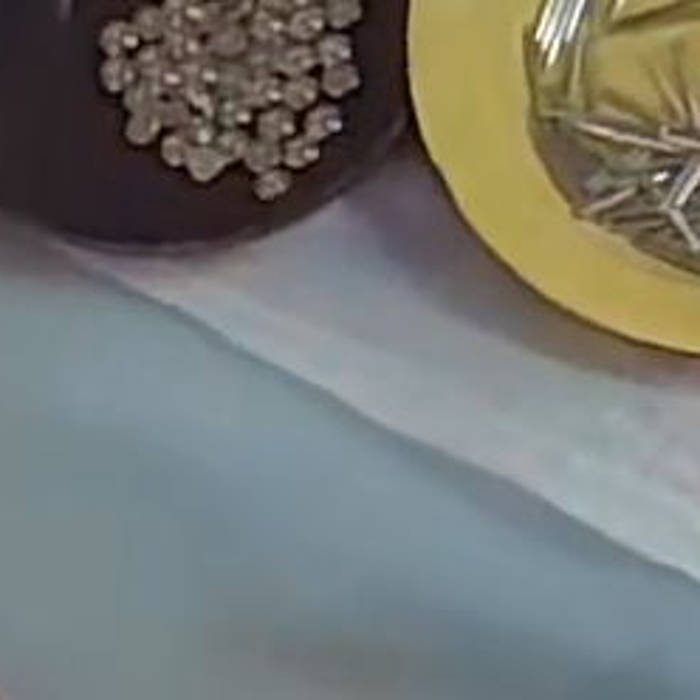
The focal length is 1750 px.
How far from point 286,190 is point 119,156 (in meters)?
0.038

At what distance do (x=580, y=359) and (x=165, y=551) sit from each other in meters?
0.092

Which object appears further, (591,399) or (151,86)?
(151,86)

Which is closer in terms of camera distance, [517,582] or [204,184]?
[517,582]

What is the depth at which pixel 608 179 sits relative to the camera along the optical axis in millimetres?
363

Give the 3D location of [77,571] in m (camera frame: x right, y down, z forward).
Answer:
(-0.055, 0.045, 0.357)

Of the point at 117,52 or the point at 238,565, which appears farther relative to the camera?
the point at 117,52

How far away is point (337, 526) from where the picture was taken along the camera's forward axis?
1.131 feet

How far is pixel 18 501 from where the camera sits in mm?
363

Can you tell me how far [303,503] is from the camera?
34.8 cm

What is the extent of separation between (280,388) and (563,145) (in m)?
0.078

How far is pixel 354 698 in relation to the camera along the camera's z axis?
335 millimetres

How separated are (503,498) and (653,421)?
0.034m

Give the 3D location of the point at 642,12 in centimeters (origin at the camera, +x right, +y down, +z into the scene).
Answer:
(6.2, -7.2, 37.5)

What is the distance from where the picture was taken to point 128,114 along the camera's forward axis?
38.1cm

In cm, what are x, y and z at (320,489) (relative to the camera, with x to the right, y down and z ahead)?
(-0.6, 2.8, 34.8)

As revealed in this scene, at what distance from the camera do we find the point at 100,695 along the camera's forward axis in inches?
13.71

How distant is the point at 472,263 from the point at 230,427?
0.059 metres

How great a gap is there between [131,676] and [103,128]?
0.381 ft

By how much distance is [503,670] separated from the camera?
33.0cm

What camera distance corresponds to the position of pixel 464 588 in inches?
13.15
